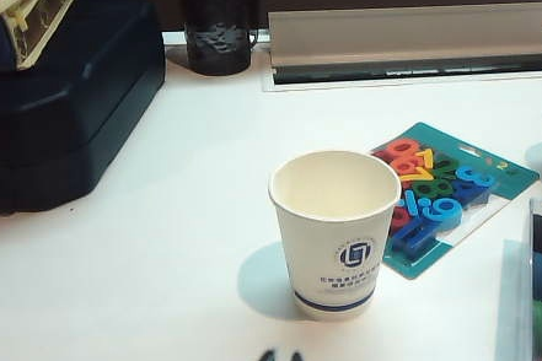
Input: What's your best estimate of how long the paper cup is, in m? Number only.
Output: 0.098
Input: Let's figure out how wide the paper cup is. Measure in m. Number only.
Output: 0.063
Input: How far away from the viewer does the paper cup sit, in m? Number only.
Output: 0.292
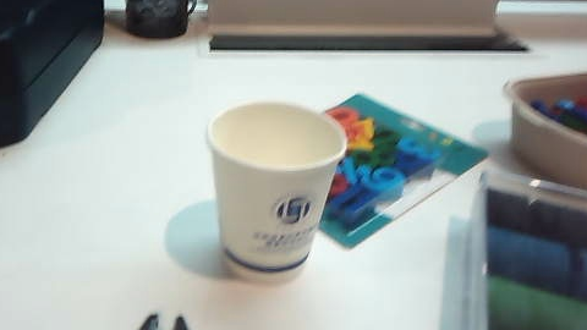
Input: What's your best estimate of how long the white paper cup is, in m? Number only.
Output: 0.098
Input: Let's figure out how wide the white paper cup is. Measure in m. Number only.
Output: 0.060
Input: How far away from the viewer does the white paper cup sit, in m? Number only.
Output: 0.276
